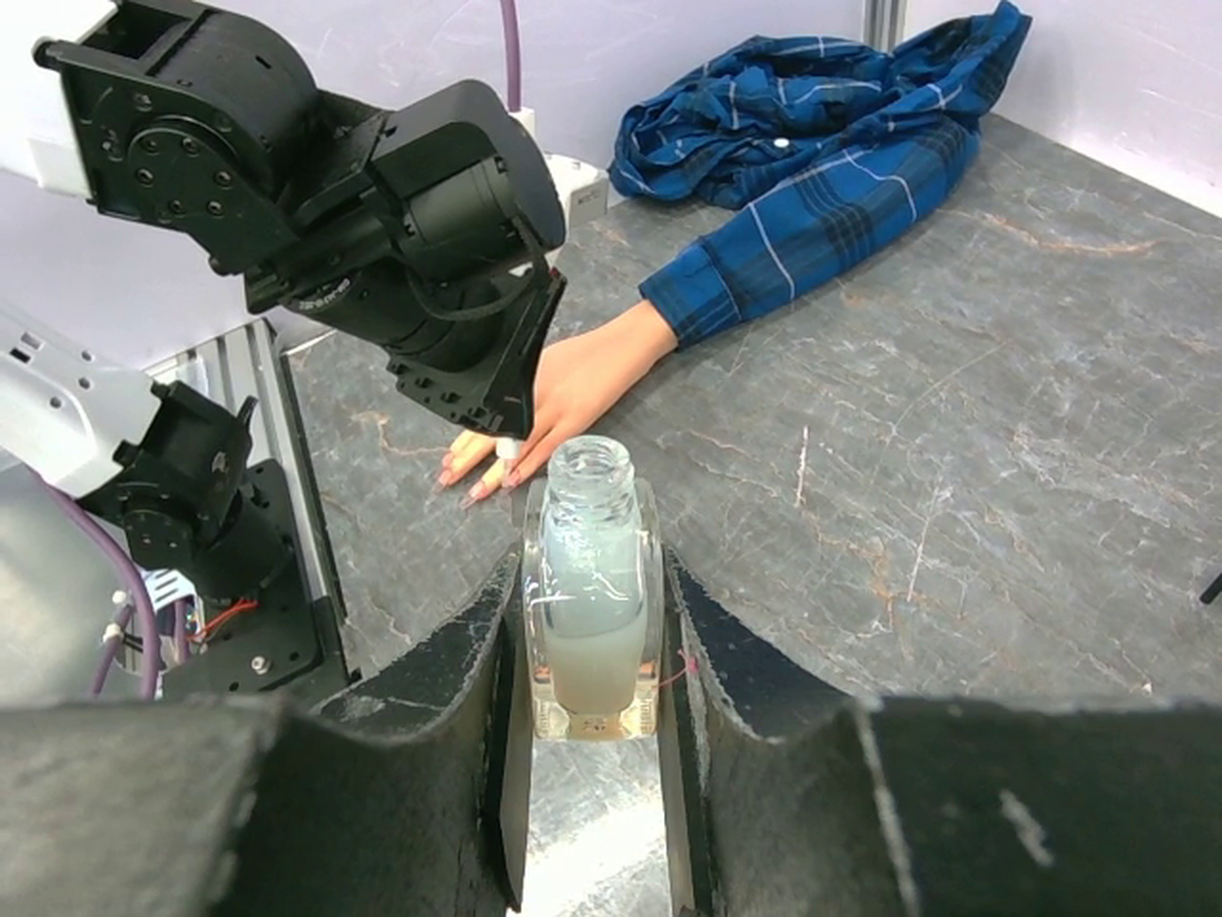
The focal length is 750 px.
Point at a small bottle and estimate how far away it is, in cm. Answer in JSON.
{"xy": [592, 558], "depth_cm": 10.7}
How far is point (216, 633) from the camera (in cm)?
49.0
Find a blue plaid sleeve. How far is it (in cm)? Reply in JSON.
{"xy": [825, 199], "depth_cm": 57.5}
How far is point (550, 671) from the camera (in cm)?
11.2
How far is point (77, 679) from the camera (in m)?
0.500
